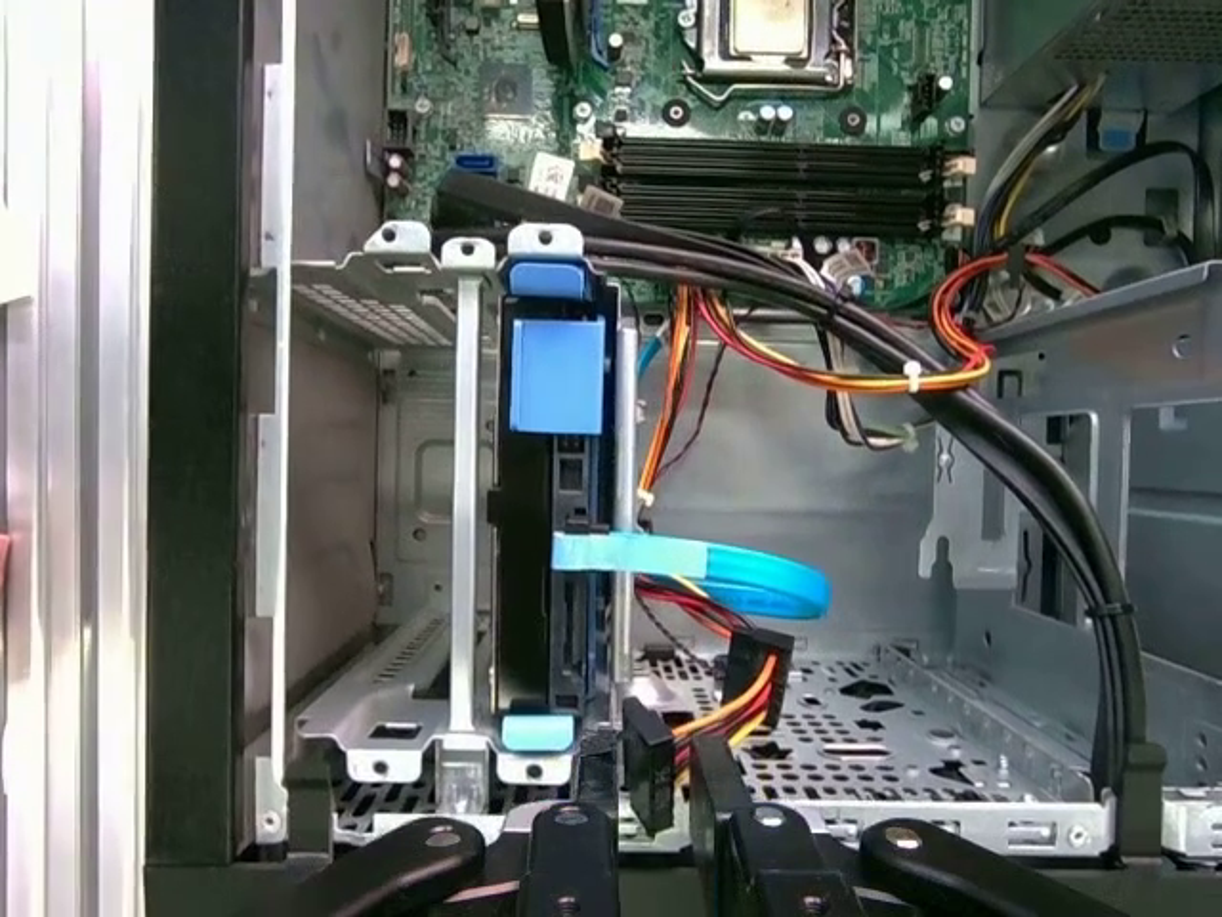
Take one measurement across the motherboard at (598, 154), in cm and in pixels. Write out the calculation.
True size ≈ 23.7 cm
Edge pixels: (382, 154), (955, 154)
Size in pixels = 955 - 382 = 573 px
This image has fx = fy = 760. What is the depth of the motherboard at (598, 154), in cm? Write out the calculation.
Distance = focal length × true size / size in pixels = 760 × 23.7 / 573 = 31.4 cm
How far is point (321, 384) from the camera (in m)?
0.25
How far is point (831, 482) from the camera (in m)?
0.34
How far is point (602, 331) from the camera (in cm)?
17.8
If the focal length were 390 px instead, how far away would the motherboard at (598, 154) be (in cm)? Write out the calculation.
Distance = focal length × true size / size in pixels = 390 × 23.7 / 573 = 16.1 cm
